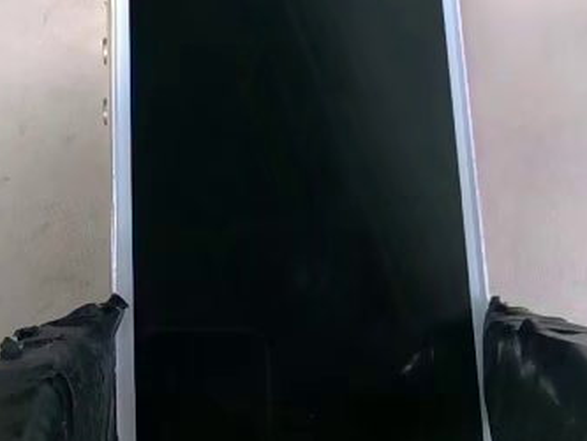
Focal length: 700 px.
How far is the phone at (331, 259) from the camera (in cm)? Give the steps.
Actual size ~ 5.4 cm
Opposite edges: (111, 267), (482, 255)
Apparent size = sqrt((482 - 111)**2 + (267 - 255)**2) = 371 px
Distance from the camera = focal length * actual size / apparent size = 700 * 5.4 / 371 = 10.2 cm
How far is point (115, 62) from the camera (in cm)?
10.4
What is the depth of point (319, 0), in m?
0.107
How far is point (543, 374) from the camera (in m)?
0.082
